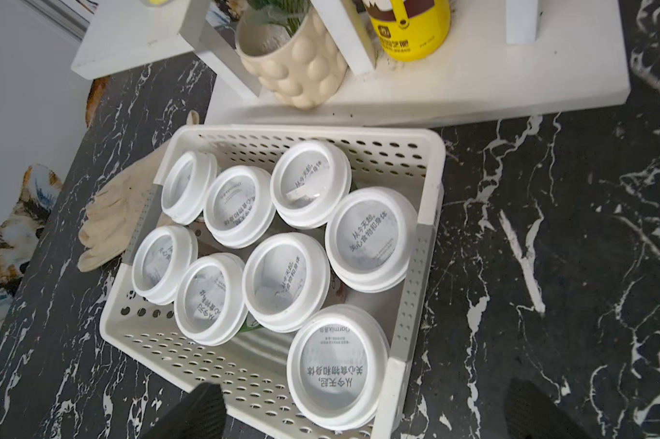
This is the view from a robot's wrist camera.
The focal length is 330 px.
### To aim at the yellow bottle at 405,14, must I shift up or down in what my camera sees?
up

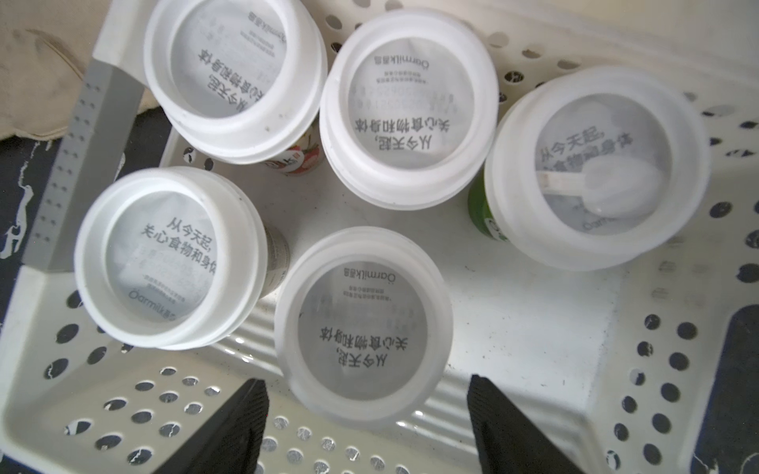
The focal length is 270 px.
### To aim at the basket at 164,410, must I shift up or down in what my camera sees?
down

